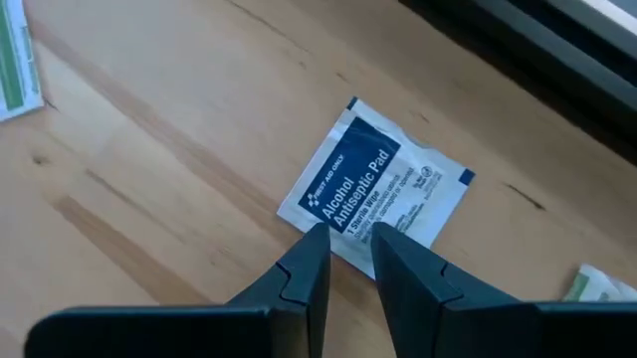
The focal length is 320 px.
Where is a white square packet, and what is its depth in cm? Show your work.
Location: (373, 189)
Edges: (315, 154), (437, 234)
Size in the image = sqrt((437 - 315)^2 + (234 - 154)^2) = 146 px
Real size: about 4.9 cm
Depth = focal length * real size / size in the image = 320 * 4.9 / 146 = 10.7 cm
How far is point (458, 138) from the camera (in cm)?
10.9
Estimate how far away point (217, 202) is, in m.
0.111
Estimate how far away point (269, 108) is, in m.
0.112
